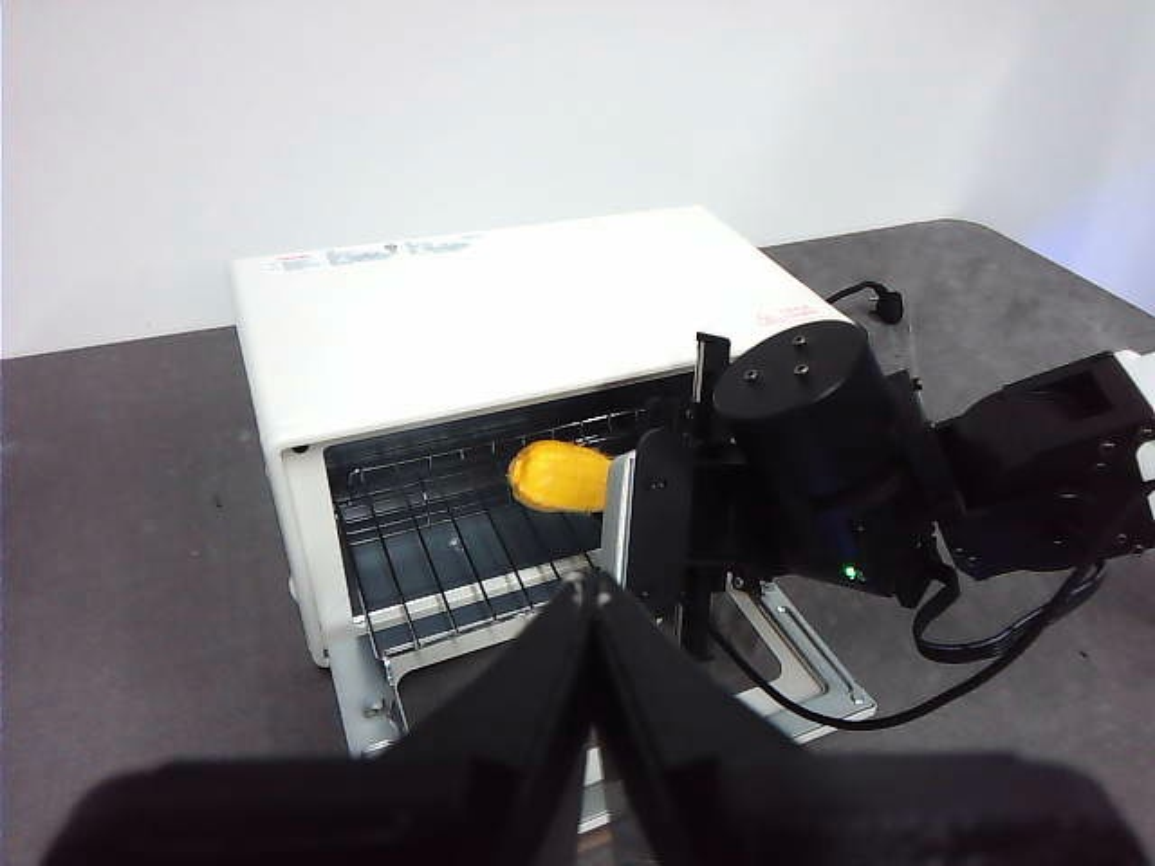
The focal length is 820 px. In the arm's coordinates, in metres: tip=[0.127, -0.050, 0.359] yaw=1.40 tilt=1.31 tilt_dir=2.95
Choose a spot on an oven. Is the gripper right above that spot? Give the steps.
Oven: pixel (506, 305)
Spot straight below the gripper: below the picture
Offset right in the picture: about -0.044 m
Offset up in the picture: about 0.374 m
Picture right, in the arm's axes = (cos(yaw), sin(yaw)) = (cos(1.40), sin(1.40)) = (0.170, 0.985)
Picture up, in the arm's axes = (-sin(yaw), cos(yaw)) = (-0.985, 0.170)
Move = offset right * picture right + offset up * picture up = -0.044 * (0.170, 0.985) + 0.374 * (-0.985, 0.170) = (-0.376, 0.020) m
New position = tip + move = (0.127, -0.050) + (-0.376, 0.020) = (-0.249, -0.030) m
Length of the move = sqrt((-0.376)^2 + 0.020^2) = 0.377 m
Lined up (within 0.02 m)? 0.377 >= 0.02, so no
